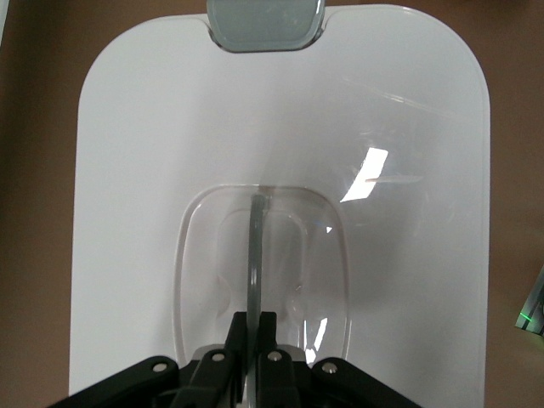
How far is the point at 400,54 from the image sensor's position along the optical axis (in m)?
0.174

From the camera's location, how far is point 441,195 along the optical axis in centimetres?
17.2

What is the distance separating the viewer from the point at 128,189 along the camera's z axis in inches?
7.50

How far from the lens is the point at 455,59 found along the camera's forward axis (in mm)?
171

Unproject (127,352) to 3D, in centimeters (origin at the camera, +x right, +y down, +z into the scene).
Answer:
(-8.3, 8.2, 18.4)

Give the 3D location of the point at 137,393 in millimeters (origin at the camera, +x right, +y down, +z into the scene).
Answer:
(-41, 56, 98)

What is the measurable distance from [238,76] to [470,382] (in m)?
0.202

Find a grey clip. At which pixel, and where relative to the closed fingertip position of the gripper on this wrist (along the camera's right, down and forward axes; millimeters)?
(265,21), offset (5, -162, 11)

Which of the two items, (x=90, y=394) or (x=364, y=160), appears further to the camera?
(x=364, y=160)

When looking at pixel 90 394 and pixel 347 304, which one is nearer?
pixel 90 394

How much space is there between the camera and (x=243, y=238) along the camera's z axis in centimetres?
18.6

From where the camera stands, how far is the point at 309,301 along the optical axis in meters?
0.179

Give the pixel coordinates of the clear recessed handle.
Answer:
[255,255]

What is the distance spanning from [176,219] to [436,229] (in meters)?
0.144

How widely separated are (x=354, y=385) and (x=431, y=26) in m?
0.177

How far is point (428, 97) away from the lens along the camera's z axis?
17.3 centimetres

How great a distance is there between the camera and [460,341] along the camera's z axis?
168 millimetres

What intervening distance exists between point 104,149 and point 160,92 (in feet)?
0.152

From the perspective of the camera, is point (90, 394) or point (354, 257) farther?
point (354, 257)
